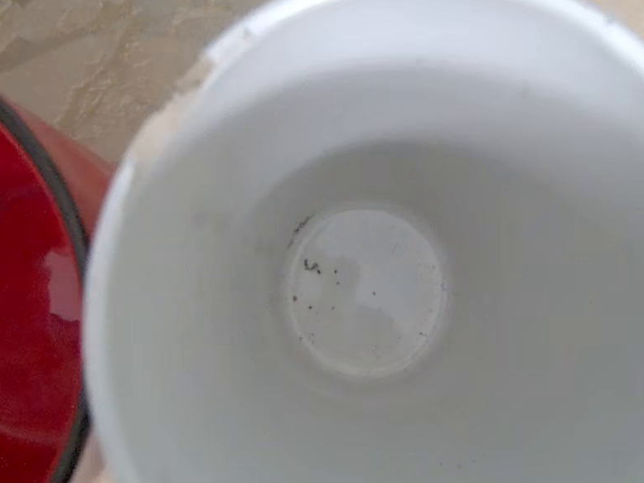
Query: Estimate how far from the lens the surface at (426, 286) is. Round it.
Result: 16cm.
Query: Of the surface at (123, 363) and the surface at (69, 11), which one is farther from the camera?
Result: The surface at (69, 11).
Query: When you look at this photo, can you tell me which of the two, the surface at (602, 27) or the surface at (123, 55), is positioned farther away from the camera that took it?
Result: The surface at (123, 55).
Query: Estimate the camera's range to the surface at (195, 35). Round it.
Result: 17cm.
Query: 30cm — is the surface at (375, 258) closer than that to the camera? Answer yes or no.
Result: Yes.
